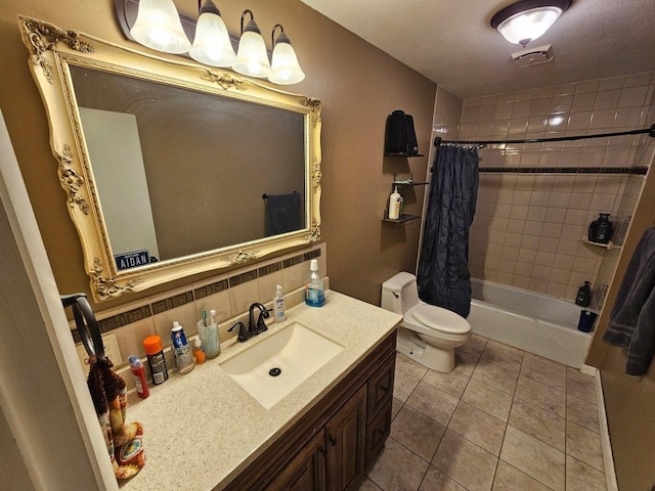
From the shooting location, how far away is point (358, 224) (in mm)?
1781

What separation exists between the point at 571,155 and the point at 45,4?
333cm

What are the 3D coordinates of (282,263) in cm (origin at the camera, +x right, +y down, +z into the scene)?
(-22, 9, 135)

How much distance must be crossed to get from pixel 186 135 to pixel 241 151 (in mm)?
214

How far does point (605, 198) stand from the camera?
2305 millimetres

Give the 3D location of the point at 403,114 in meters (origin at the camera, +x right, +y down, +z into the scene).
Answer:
(0.50, -0.86, 1.78)

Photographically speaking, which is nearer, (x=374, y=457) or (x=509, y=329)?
(x=374, y=457)

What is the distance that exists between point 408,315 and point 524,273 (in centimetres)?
153

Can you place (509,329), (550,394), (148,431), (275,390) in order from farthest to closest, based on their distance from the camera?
(509,329)
(550,394)
(275,390)
(148,431)

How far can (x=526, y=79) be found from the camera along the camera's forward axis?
2139mm

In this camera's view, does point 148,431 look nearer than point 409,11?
Yes

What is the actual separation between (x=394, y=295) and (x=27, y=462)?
2009 millimetres

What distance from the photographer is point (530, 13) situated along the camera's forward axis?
119 cm

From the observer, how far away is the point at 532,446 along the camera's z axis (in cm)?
156

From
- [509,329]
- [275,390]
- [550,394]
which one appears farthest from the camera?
[509,329]

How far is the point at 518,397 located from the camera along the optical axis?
189 centimetres

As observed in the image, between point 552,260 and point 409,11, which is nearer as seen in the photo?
point 409,11

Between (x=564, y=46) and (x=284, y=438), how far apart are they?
245cm

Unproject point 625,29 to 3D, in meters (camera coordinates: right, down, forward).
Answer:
(1.54, -1.11, 1.40)

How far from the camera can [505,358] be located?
2277 mm

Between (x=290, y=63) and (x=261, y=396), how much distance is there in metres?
1.28

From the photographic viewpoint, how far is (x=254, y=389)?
1.06 metres

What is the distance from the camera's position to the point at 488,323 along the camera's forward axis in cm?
250
